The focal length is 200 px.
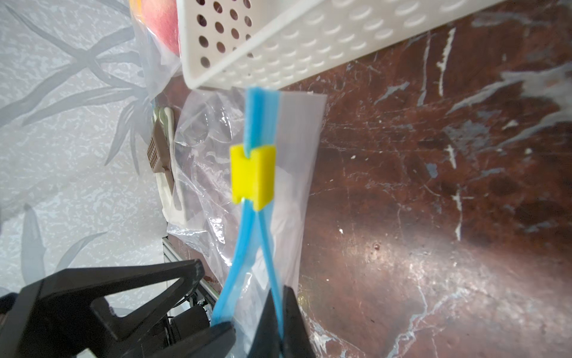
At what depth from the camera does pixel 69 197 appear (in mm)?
461

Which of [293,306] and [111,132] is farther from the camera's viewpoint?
[111,132]

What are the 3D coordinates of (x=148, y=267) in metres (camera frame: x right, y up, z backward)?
(-0.088, -0.054, -0.134)

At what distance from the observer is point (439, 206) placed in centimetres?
12.1

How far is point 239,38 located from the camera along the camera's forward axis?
18.6 cm

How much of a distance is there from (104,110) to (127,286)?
532 mm

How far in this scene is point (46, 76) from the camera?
41.5 cm

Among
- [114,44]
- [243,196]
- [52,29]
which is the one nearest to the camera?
[243,196]

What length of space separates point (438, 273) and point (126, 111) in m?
0.659

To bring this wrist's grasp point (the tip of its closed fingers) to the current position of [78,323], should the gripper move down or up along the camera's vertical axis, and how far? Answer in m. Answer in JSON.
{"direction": "down", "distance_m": 0.026}

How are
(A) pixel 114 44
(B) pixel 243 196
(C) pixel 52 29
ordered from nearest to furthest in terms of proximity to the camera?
(B) pixel 243 196 < (C) pixel 52 29 < (A) pixel 114 44

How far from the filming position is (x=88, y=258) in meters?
0.496

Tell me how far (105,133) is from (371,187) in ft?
1.997

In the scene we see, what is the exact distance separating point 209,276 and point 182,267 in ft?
0.896

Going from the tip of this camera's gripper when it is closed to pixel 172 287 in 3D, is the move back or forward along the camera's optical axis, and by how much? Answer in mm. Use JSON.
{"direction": "forward", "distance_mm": 53}

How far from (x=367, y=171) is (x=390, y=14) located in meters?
0.087

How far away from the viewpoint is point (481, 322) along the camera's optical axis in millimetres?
113

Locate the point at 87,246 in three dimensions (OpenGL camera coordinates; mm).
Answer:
(-471, -151, -492)

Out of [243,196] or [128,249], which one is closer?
[243,196]

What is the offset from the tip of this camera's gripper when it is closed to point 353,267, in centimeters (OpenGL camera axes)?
(6.1, -1.6, -7.1)

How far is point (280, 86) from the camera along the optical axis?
189mm

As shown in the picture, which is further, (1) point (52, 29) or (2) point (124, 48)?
(2) point (124, 48)

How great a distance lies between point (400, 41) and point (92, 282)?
0.753 feet

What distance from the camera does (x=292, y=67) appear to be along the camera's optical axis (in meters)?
0.145

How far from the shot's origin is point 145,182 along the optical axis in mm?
559

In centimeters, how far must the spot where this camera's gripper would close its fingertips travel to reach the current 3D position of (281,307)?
1.7

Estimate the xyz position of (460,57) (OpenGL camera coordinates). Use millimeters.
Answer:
(98, 62, -108)
